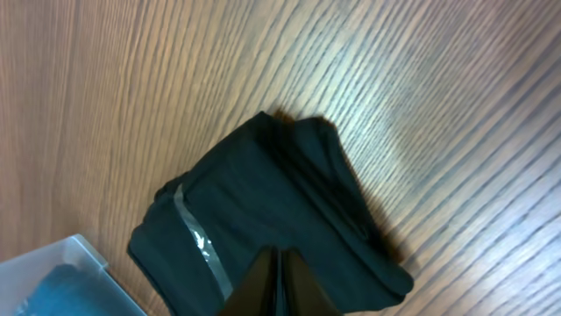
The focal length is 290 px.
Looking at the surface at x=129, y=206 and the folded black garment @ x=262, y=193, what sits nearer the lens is the folded black garment @ x=262, y=193.
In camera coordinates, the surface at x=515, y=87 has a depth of 16 cm.
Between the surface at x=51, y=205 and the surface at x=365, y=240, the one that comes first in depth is the surface at x=365, y=240.
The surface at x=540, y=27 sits 15 cm from the camera.
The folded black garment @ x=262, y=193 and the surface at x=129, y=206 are 22 cm apart.
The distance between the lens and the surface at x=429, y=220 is 20 cm.
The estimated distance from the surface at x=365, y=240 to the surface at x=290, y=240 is 6 cm.
